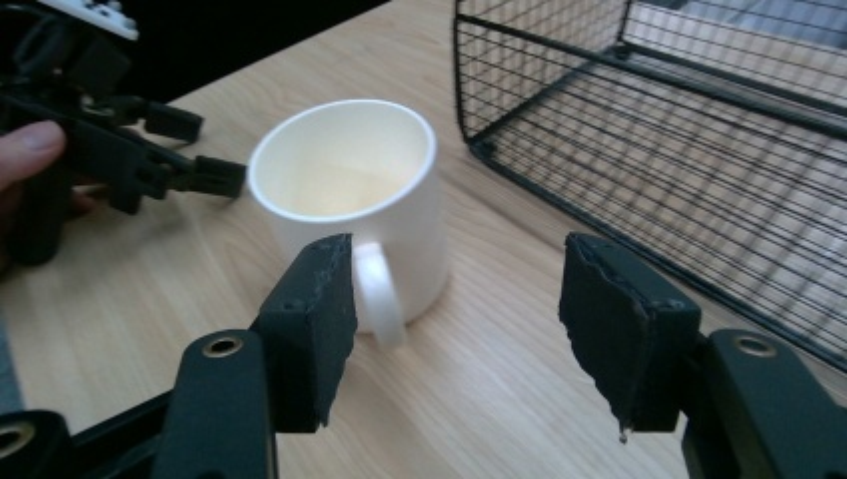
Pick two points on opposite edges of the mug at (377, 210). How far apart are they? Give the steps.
True size ≈ 11.2 cm
Opposite edges: (288, 119), (445, 280)
Size in the image = √((445 − 288)² + (280 − 119)²) = 225 px
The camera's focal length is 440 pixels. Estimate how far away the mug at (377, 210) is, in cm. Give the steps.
Depth = focal length × true size / size in the image = 440 × 11.2 / 225 = 21.9 cm
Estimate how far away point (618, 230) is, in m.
0.249
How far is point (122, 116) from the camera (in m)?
0.307
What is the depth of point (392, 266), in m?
0.187
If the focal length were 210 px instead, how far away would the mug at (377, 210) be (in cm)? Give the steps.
Depth = focal length × true size / size in the image = 210 × 11.2 / 225 = 10.5 cm
